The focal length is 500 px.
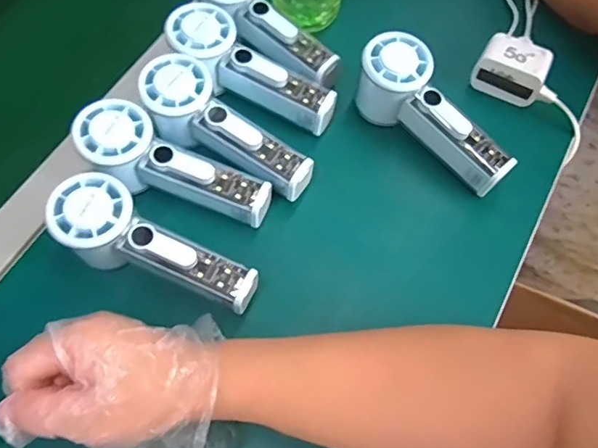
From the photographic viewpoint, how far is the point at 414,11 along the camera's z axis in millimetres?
578

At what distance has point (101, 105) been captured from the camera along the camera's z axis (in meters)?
0.388

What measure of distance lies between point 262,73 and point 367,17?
0.732 ft

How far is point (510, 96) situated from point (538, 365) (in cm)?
26.8

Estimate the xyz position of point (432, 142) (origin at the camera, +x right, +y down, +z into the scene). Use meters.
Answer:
(0.111, -0.068, 0.416)

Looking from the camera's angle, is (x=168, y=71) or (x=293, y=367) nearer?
(x=293, y=367)

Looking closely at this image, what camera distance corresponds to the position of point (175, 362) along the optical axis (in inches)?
11.58

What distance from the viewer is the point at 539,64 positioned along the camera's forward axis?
43.3cm

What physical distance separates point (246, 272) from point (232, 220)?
6.2cm

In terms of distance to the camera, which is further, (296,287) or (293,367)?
(296,287)

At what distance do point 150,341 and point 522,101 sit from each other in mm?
372

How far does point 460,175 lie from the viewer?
0.413 metres

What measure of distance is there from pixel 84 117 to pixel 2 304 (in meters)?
0.150

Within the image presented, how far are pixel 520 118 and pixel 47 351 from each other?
42.0 cm

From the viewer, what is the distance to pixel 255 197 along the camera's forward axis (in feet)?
1.258

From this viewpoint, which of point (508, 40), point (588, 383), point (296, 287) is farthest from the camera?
point (508, 40)

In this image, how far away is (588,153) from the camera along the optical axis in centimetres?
60.9

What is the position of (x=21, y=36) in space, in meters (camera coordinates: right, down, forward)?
(-0.325, -0.219, 0.602)

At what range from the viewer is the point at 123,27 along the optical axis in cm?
63.4

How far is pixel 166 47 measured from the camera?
42.2 cm

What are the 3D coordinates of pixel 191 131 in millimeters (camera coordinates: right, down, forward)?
(-89, -76, 417)

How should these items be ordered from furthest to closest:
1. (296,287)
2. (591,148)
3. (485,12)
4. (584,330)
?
(584,330), (591,148), (485,12), (296,287)

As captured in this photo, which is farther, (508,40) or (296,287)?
(508,40)
